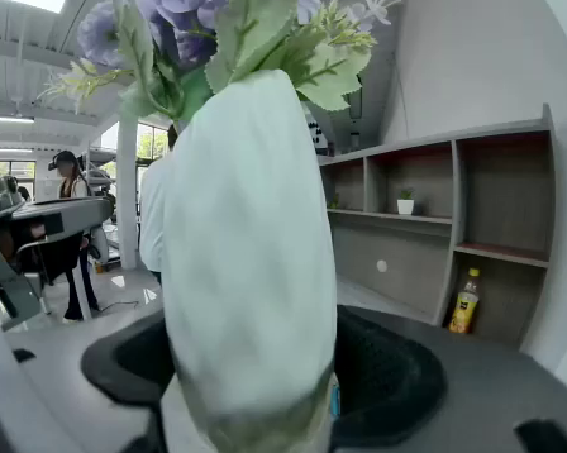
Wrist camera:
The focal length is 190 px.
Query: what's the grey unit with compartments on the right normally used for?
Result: Storing or displaying things
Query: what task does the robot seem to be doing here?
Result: Handling a vase of flowers
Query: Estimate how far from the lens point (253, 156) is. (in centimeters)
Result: Approximately 5.8 cm.
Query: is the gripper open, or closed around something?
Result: It looks partly open, with its black jaws on either side of the white vase.
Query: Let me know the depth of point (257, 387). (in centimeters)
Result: Point (257, 387) sits about 5.5 cm away.
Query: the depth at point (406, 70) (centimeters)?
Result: Maybe 138.8 cm.
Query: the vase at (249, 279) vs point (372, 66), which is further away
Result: That would be point (372, 66).
